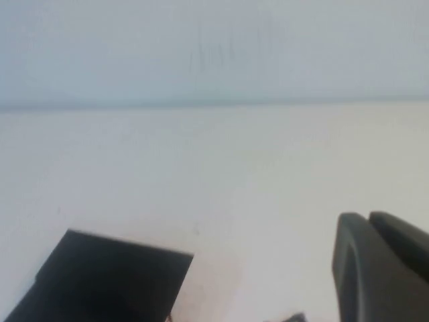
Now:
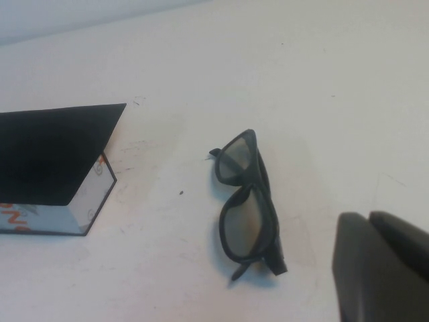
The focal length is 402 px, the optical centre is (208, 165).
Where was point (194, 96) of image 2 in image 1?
[247, 246]
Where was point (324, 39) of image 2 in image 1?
[374, 201]
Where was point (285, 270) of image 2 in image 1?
out of view
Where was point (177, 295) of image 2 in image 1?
out of view
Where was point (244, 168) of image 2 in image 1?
out of view
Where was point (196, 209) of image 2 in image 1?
out of view
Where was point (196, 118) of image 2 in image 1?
[249, 277]
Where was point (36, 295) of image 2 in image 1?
out of view
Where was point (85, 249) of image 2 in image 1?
out of view
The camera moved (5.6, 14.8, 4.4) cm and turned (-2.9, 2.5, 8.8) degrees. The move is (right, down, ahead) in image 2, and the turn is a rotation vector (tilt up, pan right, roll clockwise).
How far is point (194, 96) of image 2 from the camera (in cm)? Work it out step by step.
Match in image 1: (247, 246)
Lens distortion: small
With the camera's turn undone = (247, 246) rotated by (2.9, -2.5, -8.8) degrees = (239, 219)
Disparity in y = 219 - 96 = 123 px
Pixels from centre = 219 - 165 = 54 px
Depth = (focal length * move down - pixels from centre * move ahead) / disparity = (402 * 14.8 - 54 * 4.4) / 123 = (5949.6 - 237.6) / 123 = 5712 / 123 = 46.4 cm
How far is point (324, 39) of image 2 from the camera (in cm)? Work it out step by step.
Match in image 1: (374, 201)
Lens distortion: small
With the camera's turn undone = (374, 201) rotated by (2.9, -2.5, -8.8) degrees = (356, 156)
Disparity in y = 156 - 39 = 117 px
Pixels from centre = 156 - 165 = -9 px
Depth = (focal length * move down - pixels from centre * move ahead) / disparity = (402 * 14.8 - (-9) * 4.4) / 117 = (5949.6 - (-39.6)) / 117 = 5989.2 / 117 = 51.2 cm
